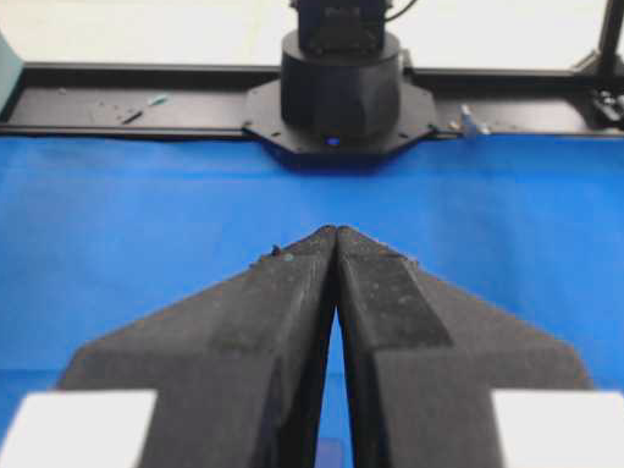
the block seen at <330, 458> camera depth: 40.5 cm
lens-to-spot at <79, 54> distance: 242.4 cm
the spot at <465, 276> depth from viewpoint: 60.3 cm
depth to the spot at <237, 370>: 8.9 cm
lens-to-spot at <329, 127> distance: 74.1 cm
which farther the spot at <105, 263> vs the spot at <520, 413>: the spot at <105, 263>
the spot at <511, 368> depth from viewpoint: 8.2 cm
